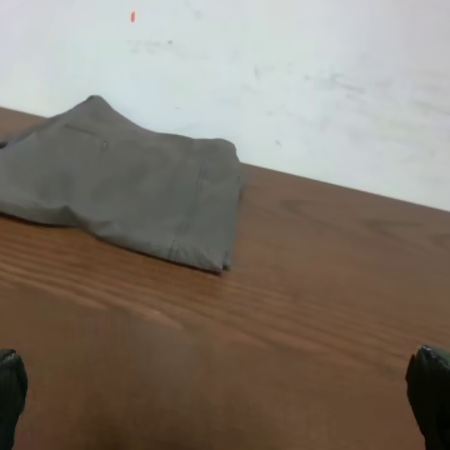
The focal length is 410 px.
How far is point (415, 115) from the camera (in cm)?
54.5
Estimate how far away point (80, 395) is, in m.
0.258
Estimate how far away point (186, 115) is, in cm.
57.9
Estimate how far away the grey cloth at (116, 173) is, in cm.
43.4
